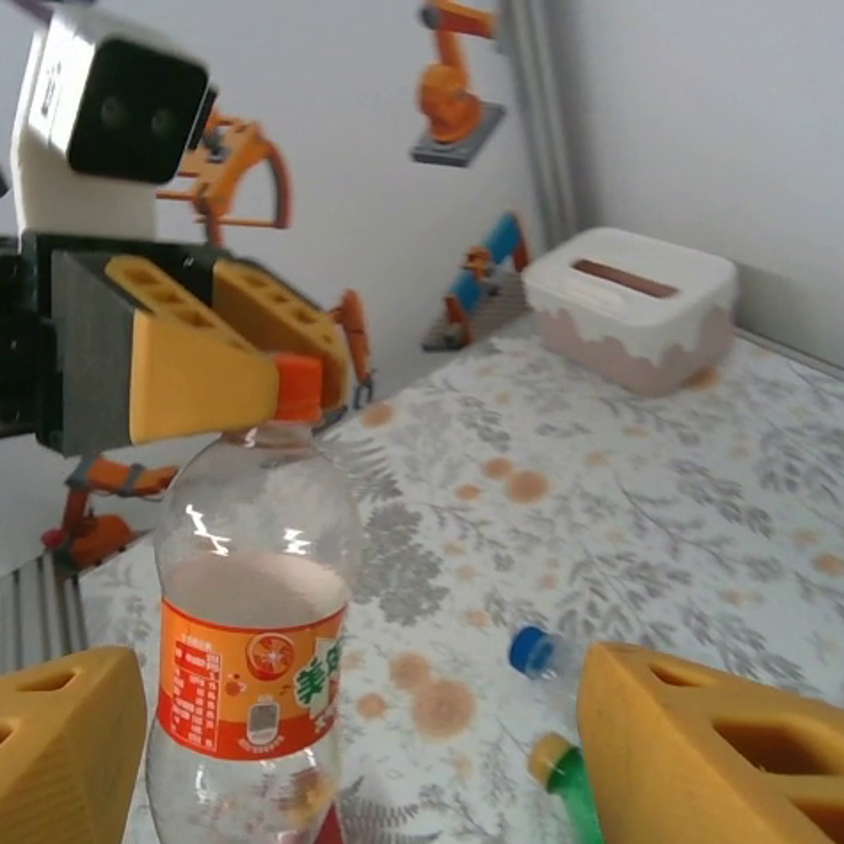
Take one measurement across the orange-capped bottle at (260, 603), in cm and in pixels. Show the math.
True size ≈ 5.3 cm
Opposite edges: (162, 600), (345, 606)
Size in the image = √((345 − 162)² + (606 − 600)²) = 183 px
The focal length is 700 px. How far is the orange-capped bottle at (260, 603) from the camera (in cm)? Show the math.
Depth = focal length × true size ÷ size in the image = 700 × 5.3 ÷ 183 = 20.3 cm
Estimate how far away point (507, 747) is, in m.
0.469
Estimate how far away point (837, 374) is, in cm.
61.7
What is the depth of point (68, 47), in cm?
19.9
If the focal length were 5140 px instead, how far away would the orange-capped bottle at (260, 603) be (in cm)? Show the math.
Depth = focal length × true size ÷ size in the image = 5140 × 5.3 ÷ 183 = 148.9 cm
